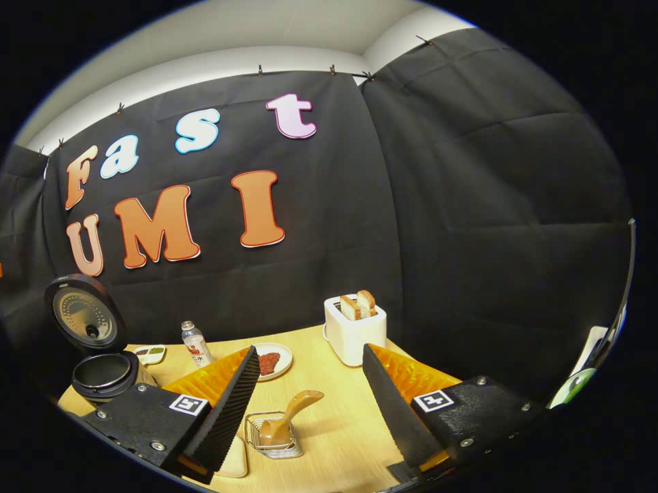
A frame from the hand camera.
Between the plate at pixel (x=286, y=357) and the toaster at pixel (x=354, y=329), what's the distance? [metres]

Approx. 0.253 m

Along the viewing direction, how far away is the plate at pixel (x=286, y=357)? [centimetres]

Approx. 55.3 cm

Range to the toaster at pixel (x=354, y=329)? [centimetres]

Approx. 46.1 cm

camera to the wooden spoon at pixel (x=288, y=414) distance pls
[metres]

Approx. 0.201 m

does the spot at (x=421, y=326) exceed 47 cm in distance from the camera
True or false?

True

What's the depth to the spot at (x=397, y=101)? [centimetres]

Approx. 73.5 cm

